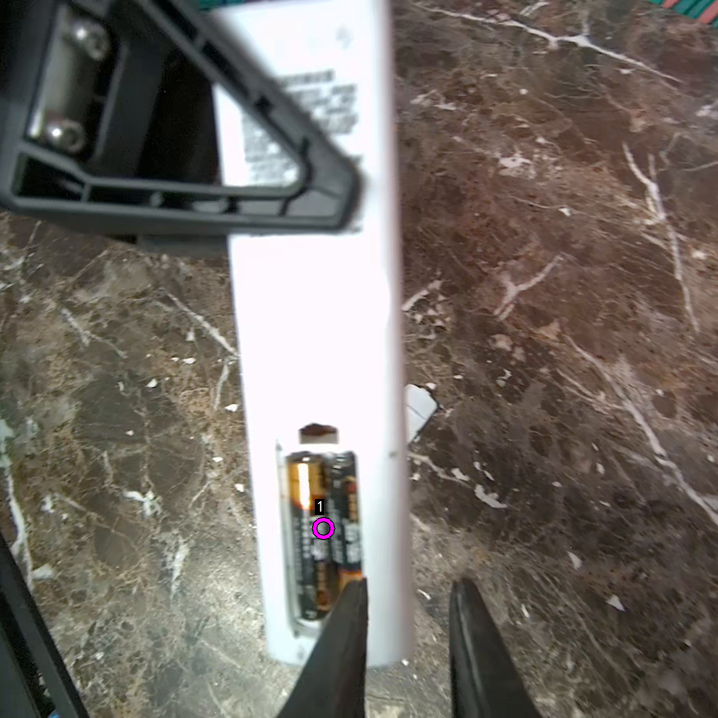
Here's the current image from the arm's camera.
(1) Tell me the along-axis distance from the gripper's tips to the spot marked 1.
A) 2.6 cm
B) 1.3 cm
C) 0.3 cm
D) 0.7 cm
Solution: A) 2.6 cm
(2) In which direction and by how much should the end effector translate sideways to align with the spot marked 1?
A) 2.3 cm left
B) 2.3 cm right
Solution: A) 2.3 cm left
